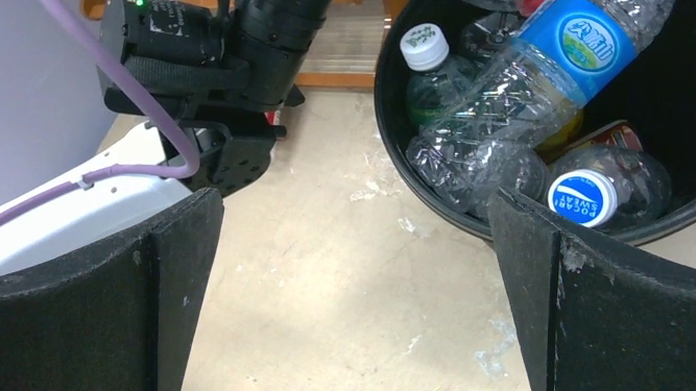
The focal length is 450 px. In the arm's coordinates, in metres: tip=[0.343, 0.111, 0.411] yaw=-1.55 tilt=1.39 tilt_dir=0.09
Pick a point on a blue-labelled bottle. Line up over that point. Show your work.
Blue-labelled bottle: at (582, 37)
Spot straight below the gripper: (496, 321)
Offset right in the picture ≈ 0.099 m
Offset up in the picture ≈ 0.118 m
Picture right, in the arm's axes = (cos(yaw), sin(yaw)) = (cos(-1.55), sin(-1.55)) = (0.021, -1.000)
Picture up, in the arm's axes = (-sin(yaw), cos(yaw)) = (1.000, 0.021)
Move = offset right × picture right + offset up × picture up = 0.099 × (0.021, -1.000) + 0.118 × (1.000, 0.021) = (0.120, -0.097) m
New position = tip + move = (0.343, 0.111) + (0.120, -0.097) = (0.463, 0.014) m
Length of the move = √(0.120² + (-0.097)²) = 0.154 m
Lined up already (within 0.02 m)? 0.154 ≥ 0.02, so no
